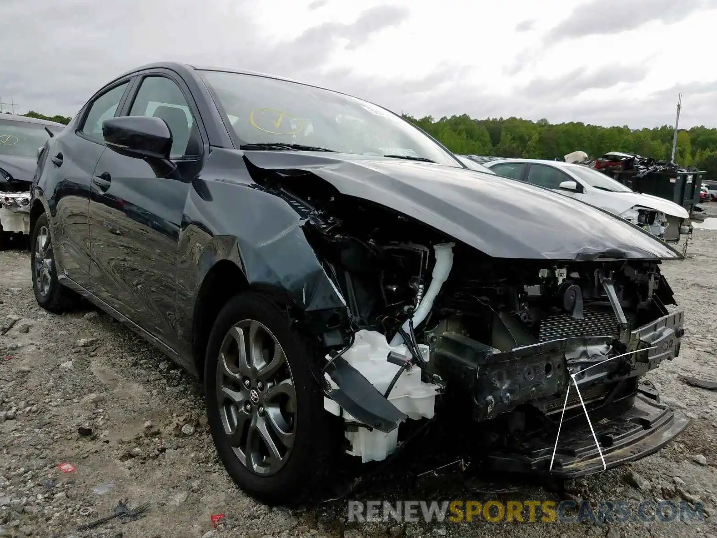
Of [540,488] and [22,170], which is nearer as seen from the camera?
[540,488]

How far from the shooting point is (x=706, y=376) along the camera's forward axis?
12.1 ft

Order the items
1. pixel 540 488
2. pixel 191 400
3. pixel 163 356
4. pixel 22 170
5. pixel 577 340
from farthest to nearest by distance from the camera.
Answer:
pixel 22 170, pixel 163 356, pixel 191 400, pixel 540 488, pixel 577 340

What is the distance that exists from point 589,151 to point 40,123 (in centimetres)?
7596

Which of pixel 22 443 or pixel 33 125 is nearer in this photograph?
pixel 22 443

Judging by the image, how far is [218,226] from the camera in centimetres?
209

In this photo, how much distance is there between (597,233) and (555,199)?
34cm

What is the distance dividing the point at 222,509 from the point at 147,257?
1.19 m

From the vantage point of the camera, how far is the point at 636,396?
7.91ft

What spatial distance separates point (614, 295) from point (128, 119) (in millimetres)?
2071

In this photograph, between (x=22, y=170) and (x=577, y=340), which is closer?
(x=577, y=340)

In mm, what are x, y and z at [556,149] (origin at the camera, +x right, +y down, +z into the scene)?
(26810, -16113, 75530)

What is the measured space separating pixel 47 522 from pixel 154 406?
941 millimetres

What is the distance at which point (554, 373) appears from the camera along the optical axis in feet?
5.74

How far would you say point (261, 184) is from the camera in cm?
209

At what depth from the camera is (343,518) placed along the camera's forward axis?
78.7 inches

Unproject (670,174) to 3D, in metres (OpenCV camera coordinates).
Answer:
(7.14, -2.15, 12.77)

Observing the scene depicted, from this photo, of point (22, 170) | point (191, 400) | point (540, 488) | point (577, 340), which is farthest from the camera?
point (22, 170)

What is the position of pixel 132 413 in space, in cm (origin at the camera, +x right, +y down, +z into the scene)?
(-112, 71, 275)

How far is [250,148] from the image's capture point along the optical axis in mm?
2336

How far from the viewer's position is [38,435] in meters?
2.50

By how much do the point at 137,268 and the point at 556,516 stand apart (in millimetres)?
2135

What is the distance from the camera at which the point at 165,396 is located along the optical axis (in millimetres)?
2950
